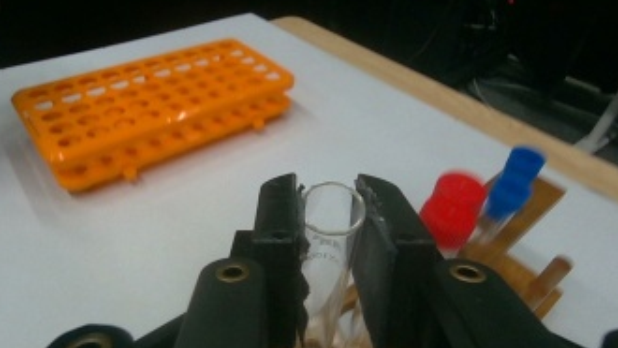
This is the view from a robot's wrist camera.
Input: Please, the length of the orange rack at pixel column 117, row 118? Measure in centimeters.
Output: 23.5 centimetres
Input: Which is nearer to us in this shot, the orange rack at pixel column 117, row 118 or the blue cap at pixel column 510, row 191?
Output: the blue cap
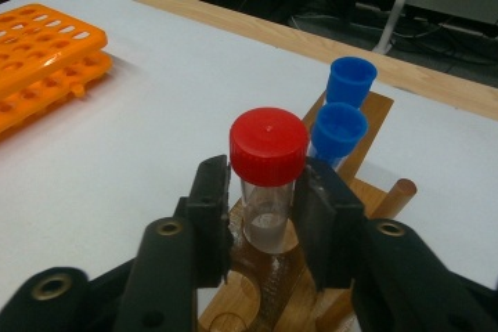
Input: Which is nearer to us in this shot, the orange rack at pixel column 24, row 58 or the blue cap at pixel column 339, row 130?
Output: the blue cap
